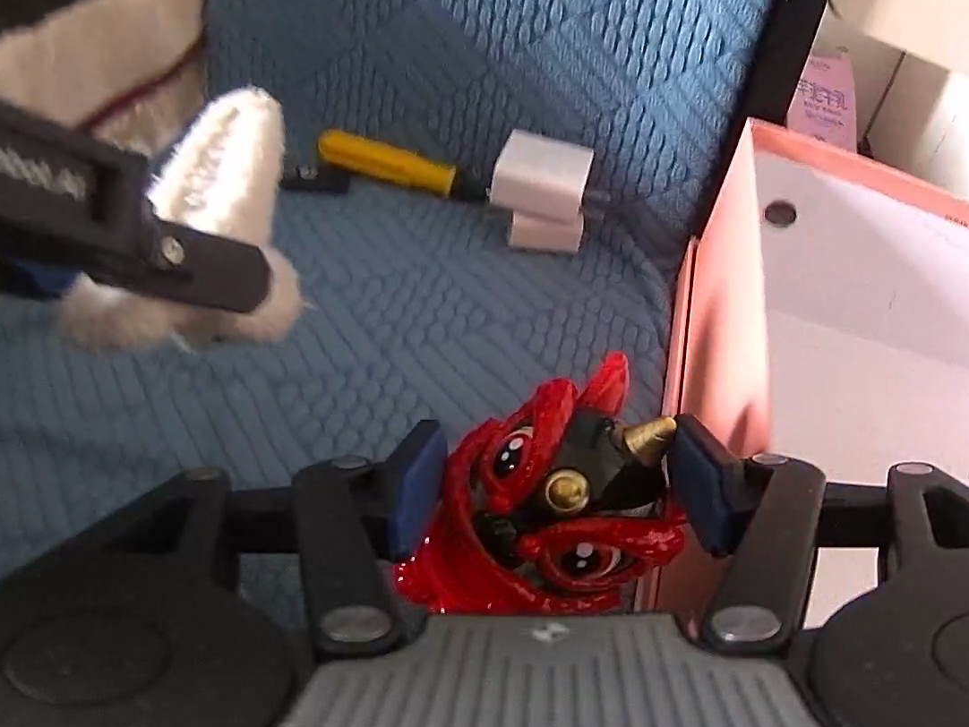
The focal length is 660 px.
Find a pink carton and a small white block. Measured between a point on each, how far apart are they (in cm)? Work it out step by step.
Pink carton: at (822, 106), depth ≈ 117.0 cm
Small white block: at (539, 178), depth ≈ 38.8 cm
Gap across the image ≈ 59.7 cm
Depth gap = 117.0 - 38.8 = 78.2 cm
Straight-line distance = sqrt(gap across the image^2 + depth gap^2) = sqrt(59.7^2 + 78.2^2) = 98.4 cm
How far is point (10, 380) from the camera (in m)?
0.248
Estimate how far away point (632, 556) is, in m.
0.127
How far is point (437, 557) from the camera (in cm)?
12.9
